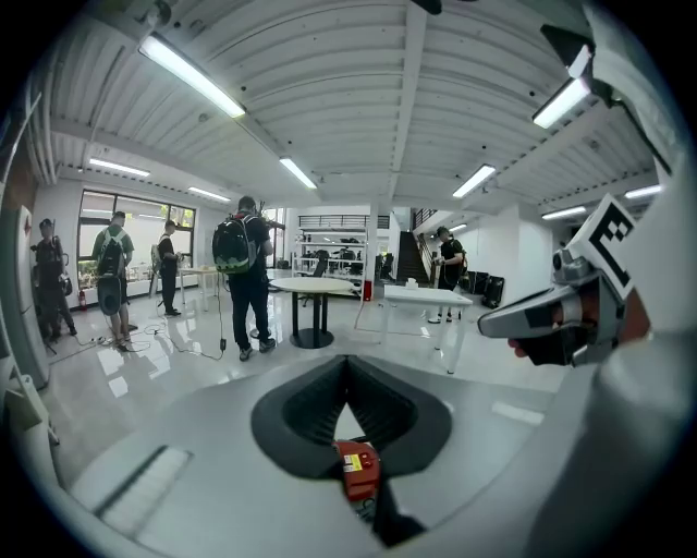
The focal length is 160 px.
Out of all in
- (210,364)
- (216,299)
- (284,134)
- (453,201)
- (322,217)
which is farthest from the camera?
(322,217)

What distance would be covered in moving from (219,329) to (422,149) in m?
3.954

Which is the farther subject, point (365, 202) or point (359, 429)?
point (365, 202)

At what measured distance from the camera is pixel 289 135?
1.853 metres

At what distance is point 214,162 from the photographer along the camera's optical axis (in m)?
2.239

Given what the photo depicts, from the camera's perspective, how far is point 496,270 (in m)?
3.663

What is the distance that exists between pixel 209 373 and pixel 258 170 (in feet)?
11.715

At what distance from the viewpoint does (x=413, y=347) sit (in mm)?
1867

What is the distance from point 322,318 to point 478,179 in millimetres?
3055

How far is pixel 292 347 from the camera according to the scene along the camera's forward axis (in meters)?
1.755

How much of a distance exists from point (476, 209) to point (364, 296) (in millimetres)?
4024

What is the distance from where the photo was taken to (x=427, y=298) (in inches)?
51.95

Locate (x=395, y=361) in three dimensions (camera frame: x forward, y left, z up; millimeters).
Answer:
(1583, -527, -849)

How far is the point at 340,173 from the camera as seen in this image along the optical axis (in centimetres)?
271.1

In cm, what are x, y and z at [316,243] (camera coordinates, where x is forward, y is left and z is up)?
(409.4, 73.7, 93.0)

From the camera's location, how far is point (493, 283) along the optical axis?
3.600 metres

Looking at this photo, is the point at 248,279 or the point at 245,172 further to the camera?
the point at 245,172
